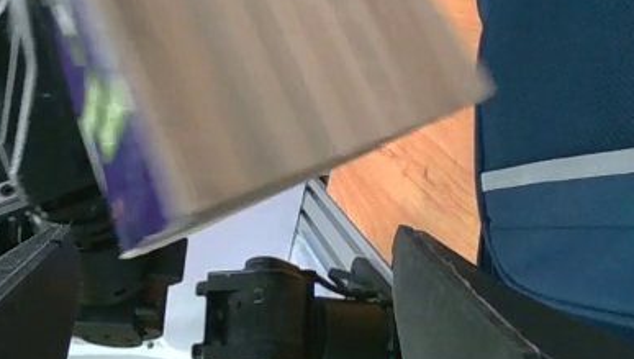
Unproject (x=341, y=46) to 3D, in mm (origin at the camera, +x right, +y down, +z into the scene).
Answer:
(3, -16, 87)

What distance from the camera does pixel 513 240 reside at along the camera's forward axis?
12.86 inches

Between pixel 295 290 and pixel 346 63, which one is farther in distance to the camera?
pixel 295 290

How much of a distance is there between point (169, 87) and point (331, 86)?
0.064ft

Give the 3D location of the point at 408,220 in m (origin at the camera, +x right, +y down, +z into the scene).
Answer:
(0.072, 0.033, 0.583)

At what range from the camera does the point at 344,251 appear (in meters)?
0.707

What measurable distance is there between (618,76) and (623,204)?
0.048 m

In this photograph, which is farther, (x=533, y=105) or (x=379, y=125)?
(x=533, y=105)

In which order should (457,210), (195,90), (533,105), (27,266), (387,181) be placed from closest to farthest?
(195,90), (27,266), (533,105), (457,210), (387,181)

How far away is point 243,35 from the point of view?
8.2 centimetres

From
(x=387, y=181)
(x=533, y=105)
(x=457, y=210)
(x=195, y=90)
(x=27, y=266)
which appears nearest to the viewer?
(x=195, y=90)

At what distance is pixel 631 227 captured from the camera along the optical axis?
26.1 centimetres

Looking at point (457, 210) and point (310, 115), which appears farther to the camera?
point (457, 210)

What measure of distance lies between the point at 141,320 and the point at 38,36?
21.3cm

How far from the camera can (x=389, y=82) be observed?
8.8cm

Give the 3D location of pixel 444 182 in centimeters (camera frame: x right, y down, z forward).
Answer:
(9.2, 0.2, 53.5)

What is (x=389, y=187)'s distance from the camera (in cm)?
62.9

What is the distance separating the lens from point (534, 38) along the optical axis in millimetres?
322

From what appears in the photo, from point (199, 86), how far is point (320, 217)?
0.710 metres

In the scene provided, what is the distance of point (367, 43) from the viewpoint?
88mm

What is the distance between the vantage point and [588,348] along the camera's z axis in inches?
3.46

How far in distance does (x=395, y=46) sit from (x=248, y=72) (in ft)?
0.066
